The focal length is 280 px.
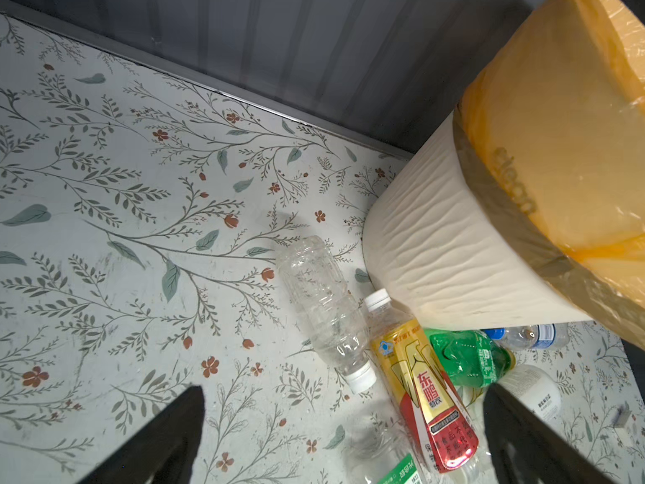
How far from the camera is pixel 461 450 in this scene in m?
0.278

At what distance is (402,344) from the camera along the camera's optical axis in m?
0.305

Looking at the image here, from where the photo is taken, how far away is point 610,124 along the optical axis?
135 mm

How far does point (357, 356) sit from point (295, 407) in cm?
8.3

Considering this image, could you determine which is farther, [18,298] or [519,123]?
[18,298]

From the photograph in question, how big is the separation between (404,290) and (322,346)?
0.117 meters

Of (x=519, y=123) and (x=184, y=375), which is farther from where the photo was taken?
(x=184, y=375)

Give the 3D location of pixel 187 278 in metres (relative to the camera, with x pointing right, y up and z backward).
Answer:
(-0.141, -0.036, -0.309)

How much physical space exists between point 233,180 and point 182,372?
20.9 cm

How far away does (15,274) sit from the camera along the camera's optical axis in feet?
0.859

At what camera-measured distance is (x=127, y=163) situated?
32.8 cm

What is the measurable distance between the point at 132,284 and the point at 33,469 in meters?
0.138

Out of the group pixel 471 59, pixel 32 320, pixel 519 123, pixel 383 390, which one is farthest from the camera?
pixel 471 59

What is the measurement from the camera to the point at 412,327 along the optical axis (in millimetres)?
314

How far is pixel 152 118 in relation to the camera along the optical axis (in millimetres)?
356

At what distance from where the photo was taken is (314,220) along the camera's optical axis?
0.392m

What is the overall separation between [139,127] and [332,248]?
0.877 feet

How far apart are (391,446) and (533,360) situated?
0.330 m

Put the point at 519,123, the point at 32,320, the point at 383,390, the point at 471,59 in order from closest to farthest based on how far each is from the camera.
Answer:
the point at 519,123, the point at 32,320, the point at 383,390, the point at 471,59

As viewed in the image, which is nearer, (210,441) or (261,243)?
(210,441)

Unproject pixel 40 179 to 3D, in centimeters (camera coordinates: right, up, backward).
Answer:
(-27.1, 5.6, -29.3)

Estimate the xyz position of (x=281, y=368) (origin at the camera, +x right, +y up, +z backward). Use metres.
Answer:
(-0.043, -0.128, -0.311)

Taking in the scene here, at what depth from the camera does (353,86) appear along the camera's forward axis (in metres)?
0.436
